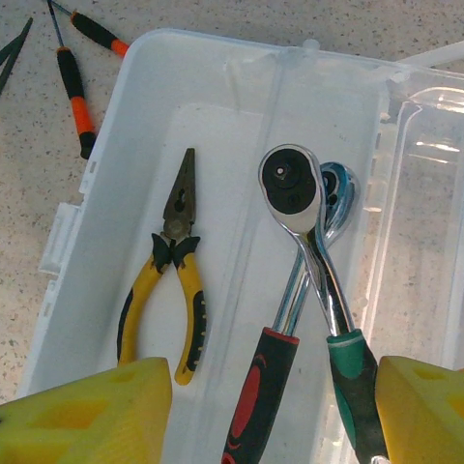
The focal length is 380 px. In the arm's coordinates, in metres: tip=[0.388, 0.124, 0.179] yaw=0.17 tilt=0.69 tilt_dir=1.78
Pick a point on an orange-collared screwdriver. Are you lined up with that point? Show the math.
Orange-collared screwdriver: pixel (69, 70)
Spot straight below the gripper: (279, 352)
Error right in the image ≈ -0.162 m
Error up in the image ≈ 0.206 m
Image right, in the arm's axes = (cos(yaw), sin(yaw)) = (cos(0.17), sin(0.17)) = (0.986, 0.169)
Image up, in the arm's axes = (-sin(yaw), cos(yaw)) = (-0.169, 0.986)
Move = error right · image right + error up · image up = -0.162 · (0.986, 0.169) + 0.206 · (-0.169, 0.986) = (-0.195, 0.176) m
Goal = tip + move = (0.388, 0.124) + (-0.195, 0.176) = (0.193, 0.300) m
Distance to move = √((-0.195)² + 0.176²) = 0.263 m
Lined up (within 0.02 m)? 0.263 ≥ 0.02, so no
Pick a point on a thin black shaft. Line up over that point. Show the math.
Thin black shaft: pixel (2, 79)
Spot straight below the gripper: (279, 352)
Error right in the image ≈ -0.223 m
Error up in the image ≈ 0.208 m
Image right, in the arm's axes = (cos(yaw), sin(yaw)) = (cos(0.17), sin(0.17)) = (0.986, 0.169)
Image up, in the arm's axes = (-sin(yaw), cos(yaw)) = (-0.169, 0.986)
Move = error right · image right + error up · image up = -0.223 · (0.986, 0.169) + 0.208 · (-0.169, 0.986) = (-0.255, 0.167) m
Goal = tip + move = (0.388, 0.124) + (-0.255, 0.167) = (0.133, 0.291) m
Distance to move = √((-0.255)² + 0.167²) = 0.305 m
Lined up before moving (within 0.02 m)? 0.305 ≥ 0.02, so no
